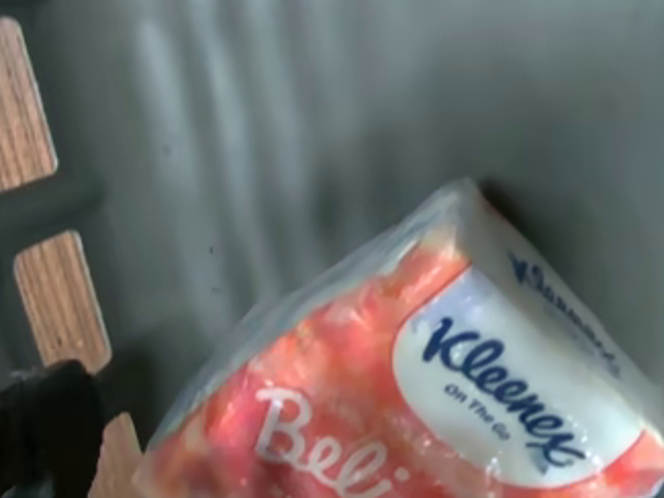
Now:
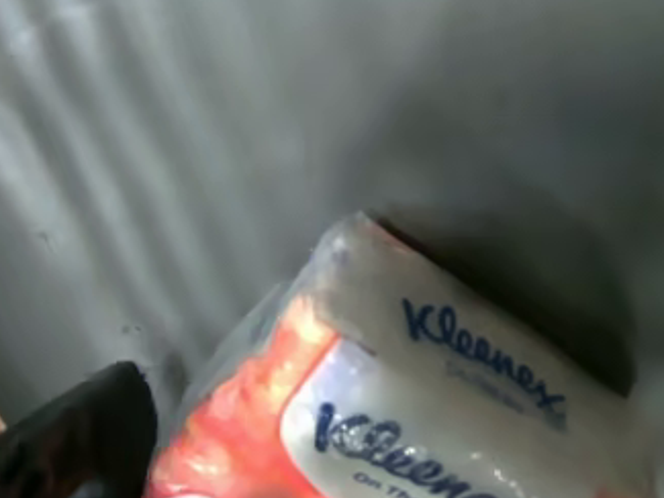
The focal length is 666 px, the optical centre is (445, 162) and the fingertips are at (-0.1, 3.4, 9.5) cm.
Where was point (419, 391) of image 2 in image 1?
[525, 321]
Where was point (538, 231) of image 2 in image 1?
[607, 225]
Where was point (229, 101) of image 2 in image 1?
[372, 65]
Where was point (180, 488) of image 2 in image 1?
[276, 382]
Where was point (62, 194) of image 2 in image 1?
[190, 118]
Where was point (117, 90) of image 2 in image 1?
[273, 36]
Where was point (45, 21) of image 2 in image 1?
out of view
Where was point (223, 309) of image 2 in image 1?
[314, 251]
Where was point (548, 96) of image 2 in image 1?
[650, 110]
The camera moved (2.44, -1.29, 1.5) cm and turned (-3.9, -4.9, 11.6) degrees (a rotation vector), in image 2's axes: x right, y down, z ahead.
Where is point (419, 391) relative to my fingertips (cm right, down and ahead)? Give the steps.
In image 1: (525, 321)
Lens distortion: small
Without the rotation = (525, 321) rotated by (3.9, 4.9, -11.6) degrees = (608, 251)
Shift in x = 608 − 419 = 189 px
Pixels from centre = 608 − 445 = 163 px
Depth = (focal length × move right − pixels from centre × move ahead) / shift = (666 × 2.44 − 163 × 1.5) / 189 = (1625.04 − 244.5) / 189 = 1380.54 / 189 = 7.3 cm
Right of the camera = (x − centre x) × depth / focal length = (419 − 445) × 7.3 / 666 = -0.3 cm
Down from the camera = (y − centre y) × depth / focal length = (391 − 162) × 7.3 / 666 = 2.5 cm
From the fingertips = (right, down, depth) − fingertips = (-0.3, 2.5, 7.3) − (-0.1, 3.4, 9.5) = (-0.2, -0.9, -2.2) cm
Would the fingertips close on that exact spot? maybe
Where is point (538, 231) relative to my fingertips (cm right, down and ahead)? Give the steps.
In image 1: (607, 225)
Lens distortion: small
Without the rotation = (607, 225) rotated by (3.9, 4.9, -11.6) degrees = (673, 140)
Shift in x = 673 − 538 = 135 px
Pixels from centre = 673 − 445 = 228 px
Depth = (focal length × move right − pixels from centre × move ahead) / shift = (666 × 2.44 − 228 × 1.5) / 135 = (1625.04 − 342) / 135 = 1283.04 / 135 = 9.5 cm
Right of the camera = (x − centre x) × depth / focal length = (538 − 445) × 9.5 / 666 = 1.3 cm
Down from the camera = (y − centre y) × depth / focal length = (231 − 162) × 9.5 / 666 = 1.0 cm
From the fingertips = (right, down, depth) − fingertips = (1.3, 1.0, 9.5) − (-0.1, 3.4, 9.5) = (1.4, -2.4, 0.0) cm
Would the fingertips close on that exact spot? no
